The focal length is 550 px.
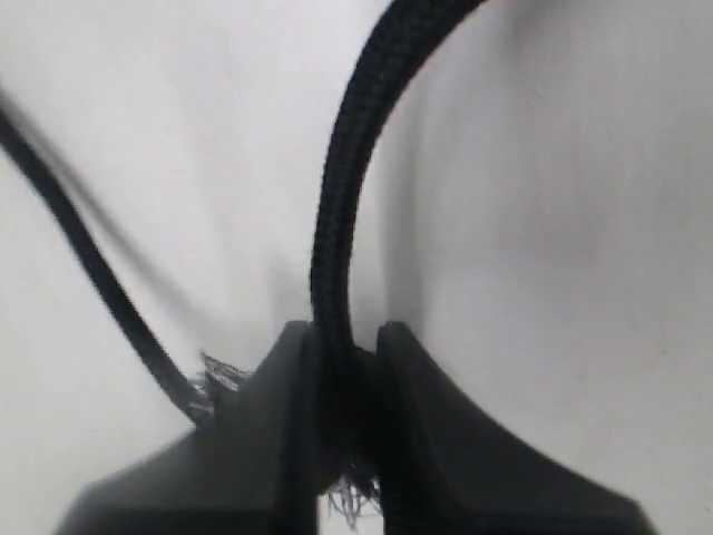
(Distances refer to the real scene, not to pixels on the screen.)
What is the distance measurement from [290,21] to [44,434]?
7.52 inches

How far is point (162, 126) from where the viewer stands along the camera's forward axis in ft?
0.493

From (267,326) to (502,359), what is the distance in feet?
0.230

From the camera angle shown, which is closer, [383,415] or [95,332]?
[383,415]

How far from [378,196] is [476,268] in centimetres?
3.2

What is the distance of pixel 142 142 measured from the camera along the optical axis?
15.4 cm

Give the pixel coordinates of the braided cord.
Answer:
[344,168]

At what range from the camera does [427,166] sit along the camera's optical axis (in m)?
0.136

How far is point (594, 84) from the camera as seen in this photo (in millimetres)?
119

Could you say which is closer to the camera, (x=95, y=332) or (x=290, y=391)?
(x=290, y=391)

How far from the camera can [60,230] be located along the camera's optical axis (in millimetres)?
175

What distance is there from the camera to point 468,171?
134mm

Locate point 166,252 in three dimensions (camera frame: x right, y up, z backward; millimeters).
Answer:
(-57, -3, -167)

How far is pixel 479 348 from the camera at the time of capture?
0.153 metres

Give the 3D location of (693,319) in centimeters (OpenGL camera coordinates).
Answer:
(8.2, -1.8, -13.4)

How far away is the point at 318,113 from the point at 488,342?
0.252 feet

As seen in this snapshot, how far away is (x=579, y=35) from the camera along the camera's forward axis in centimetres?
11.6

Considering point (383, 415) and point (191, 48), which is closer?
point (383, 415)
